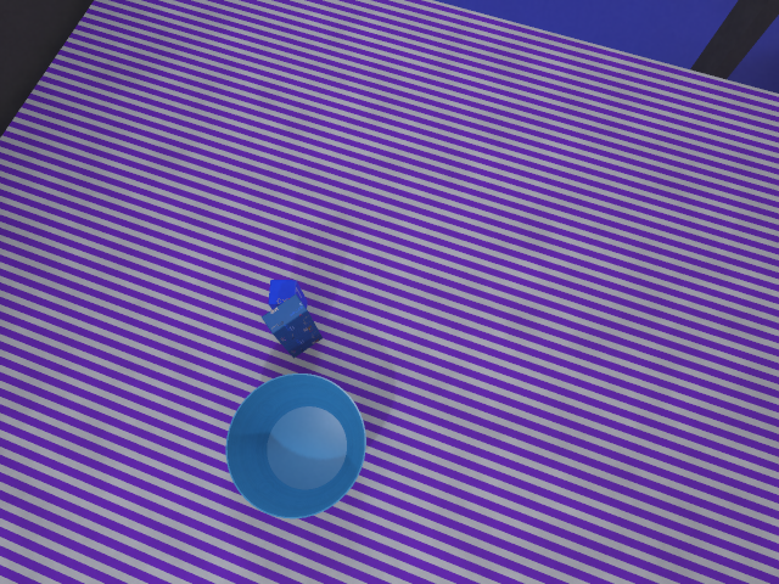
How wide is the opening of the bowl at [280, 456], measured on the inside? 0.140m.
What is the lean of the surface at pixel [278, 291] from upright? 90°.
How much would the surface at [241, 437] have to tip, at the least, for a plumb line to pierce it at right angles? 73°.
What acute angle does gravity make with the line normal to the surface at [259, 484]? 67°.
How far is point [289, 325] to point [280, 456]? 0.164m.
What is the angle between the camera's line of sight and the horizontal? 71°.
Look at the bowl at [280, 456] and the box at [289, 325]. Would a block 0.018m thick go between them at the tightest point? Yes.
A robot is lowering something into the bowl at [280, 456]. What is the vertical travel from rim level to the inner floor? 0.069m.
